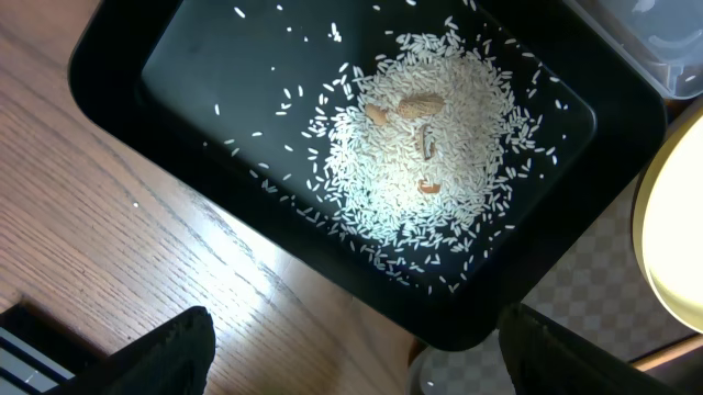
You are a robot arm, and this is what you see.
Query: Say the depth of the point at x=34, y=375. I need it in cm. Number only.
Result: 23.9
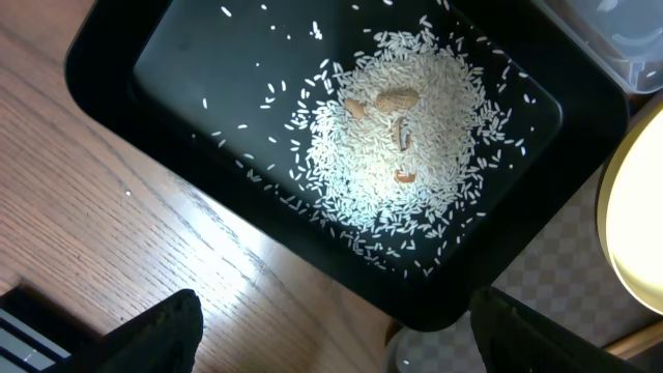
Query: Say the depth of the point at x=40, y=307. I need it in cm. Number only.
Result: 25.0
